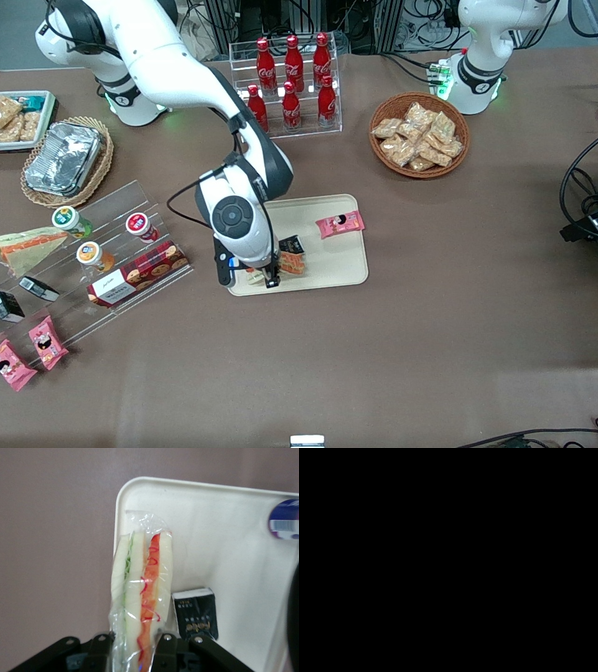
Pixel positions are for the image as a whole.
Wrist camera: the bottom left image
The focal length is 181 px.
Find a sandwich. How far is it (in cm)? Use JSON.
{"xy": [142, 583], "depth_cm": 13.7}
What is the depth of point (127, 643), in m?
0.116
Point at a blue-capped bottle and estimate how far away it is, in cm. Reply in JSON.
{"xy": [285, 518], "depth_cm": 20.3}
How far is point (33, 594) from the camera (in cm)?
25.3
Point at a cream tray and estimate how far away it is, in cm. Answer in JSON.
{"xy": [219, 536], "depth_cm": 23.7}
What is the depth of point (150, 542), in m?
0.179
